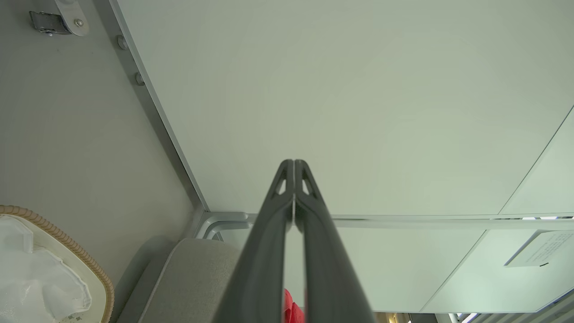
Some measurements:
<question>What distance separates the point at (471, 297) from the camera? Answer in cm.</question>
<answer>119.6 cm</answer>
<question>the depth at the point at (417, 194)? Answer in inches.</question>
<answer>29.2 in</answer>
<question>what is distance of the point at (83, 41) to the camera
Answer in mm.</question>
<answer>466 mm</answer>
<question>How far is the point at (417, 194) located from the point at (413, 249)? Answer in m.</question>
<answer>0.354 m</answer>
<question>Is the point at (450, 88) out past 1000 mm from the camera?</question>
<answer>nope</answer>
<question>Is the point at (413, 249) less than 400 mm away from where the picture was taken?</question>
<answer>nope</answer>
